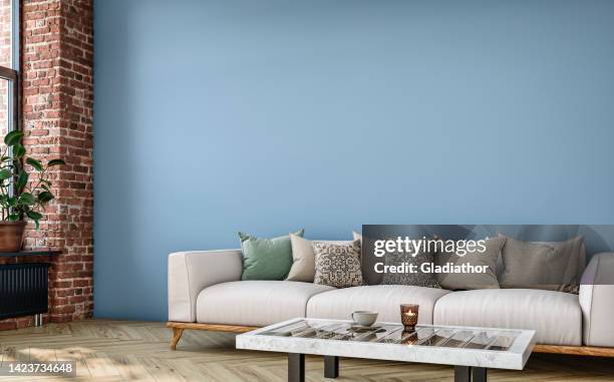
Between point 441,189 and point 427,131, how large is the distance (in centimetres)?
46

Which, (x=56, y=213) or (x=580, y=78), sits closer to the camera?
(x=580, y=78)

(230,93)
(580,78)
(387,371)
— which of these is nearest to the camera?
(387,371)

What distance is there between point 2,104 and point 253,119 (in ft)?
7.36

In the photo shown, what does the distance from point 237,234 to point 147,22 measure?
2102mm

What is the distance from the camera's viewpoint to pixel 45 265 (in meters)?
5.88

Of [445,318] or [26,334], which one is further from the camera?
[26,334]

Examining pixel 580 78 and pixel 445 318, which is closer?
pixel 445 318

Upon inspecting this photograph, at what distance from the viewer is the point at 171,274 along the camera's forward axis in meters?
4.75

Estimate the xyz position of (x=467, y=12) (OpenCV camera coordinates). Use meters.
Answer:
(1.20, -1.33, 5.11)

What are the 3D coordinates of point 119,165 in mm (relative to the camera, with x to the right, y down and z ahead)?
(-1697, -227, 6207)

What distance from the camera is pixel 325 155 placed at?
549 cm

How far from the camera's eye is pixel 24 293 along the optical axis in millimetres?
5645

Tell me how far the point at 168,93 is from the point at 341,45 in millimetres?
1642

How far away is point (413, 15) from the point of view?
5.27 meters

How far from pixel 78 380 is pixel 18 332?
203 cm

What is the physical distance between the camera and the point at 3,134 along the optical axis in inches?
237

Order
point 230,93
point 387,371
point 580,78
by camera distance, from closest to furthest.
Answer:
point 387,371 < point 580,78 < point 230,93

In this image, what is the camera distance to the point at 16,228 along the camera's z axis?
5.56 metres

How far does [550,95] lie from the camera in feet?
16.0

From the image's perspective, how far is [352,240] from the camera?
534 centimetres

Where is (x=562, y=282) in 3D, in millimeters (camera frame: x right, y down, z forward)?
(1618, 578, 4336)

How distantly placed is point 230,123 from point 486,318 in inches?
112
